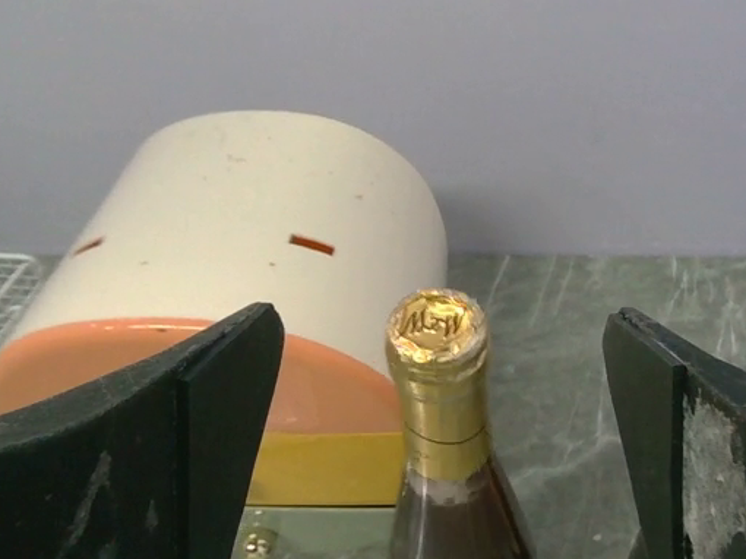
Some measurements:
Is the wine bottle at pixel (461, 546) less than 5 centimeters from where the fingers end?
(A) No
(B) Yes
A
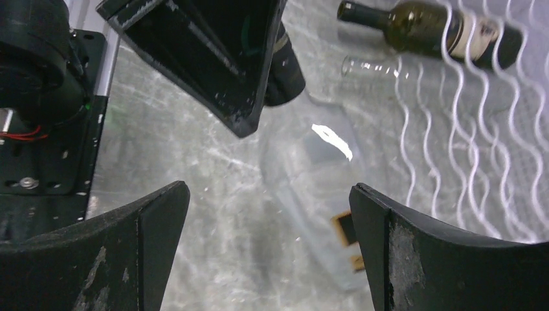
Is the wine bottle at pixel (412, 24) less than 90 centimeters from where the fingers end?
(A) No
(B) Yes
B
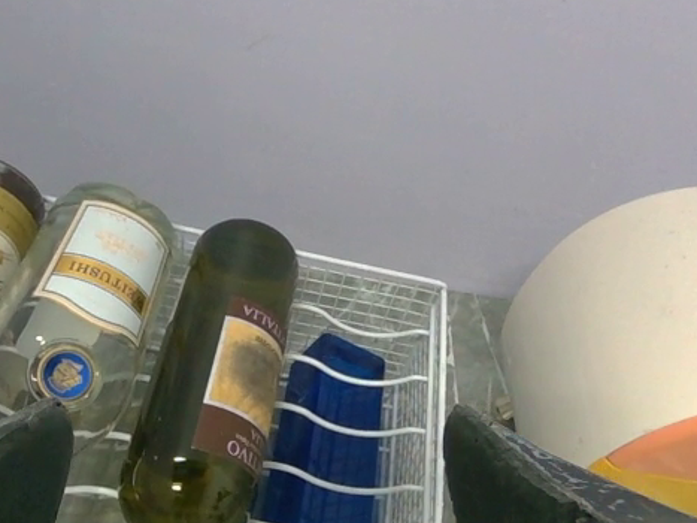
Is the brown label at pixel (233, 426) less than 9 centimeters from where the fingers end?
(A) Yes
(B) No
B
